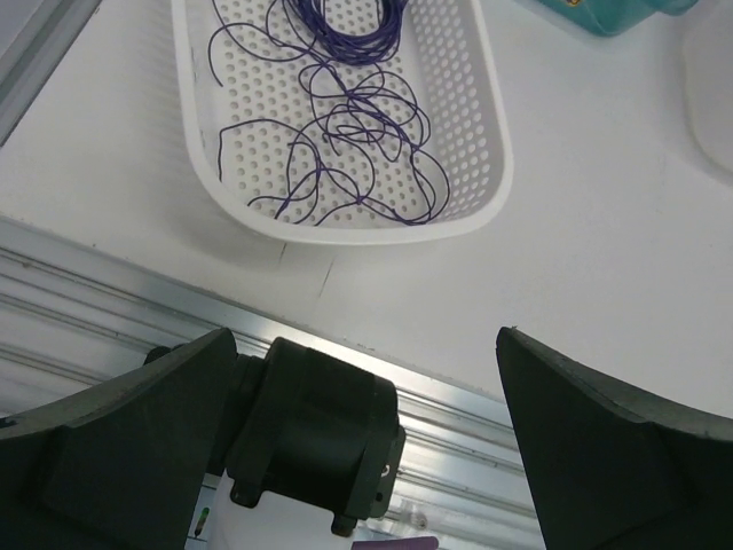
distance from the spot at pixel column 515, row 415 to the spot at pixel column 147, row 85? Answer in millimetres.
376 mm
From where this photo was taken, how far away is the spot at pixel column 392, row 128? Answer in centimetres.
41.9 cm
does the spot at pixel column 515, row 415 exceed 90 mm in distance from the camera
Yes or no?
yes
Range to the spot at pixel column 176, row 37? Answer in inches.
11.2 in
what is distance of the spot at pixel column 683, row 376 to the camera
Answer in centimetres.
47.7 cm
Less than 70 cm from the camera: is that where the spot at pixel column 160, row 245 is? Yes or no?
yes
